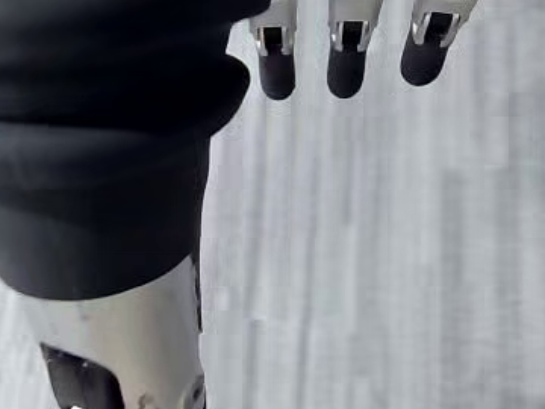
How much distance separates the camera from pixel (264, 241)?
76.6 cm, roughly.
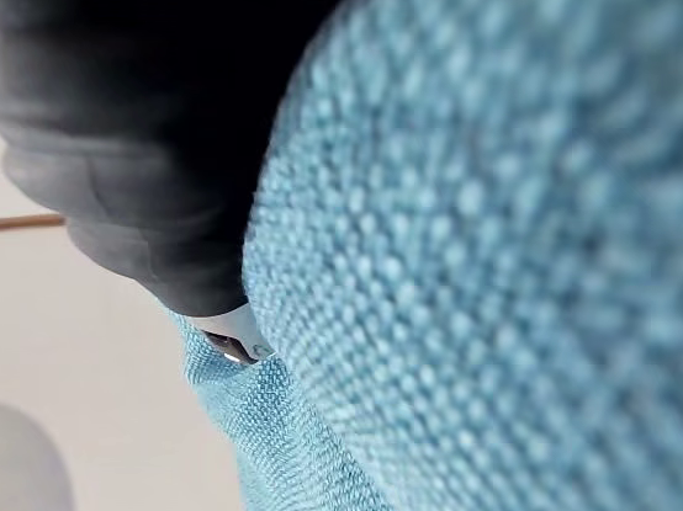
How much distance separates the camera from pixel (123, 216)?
6.7 cm, roughly.
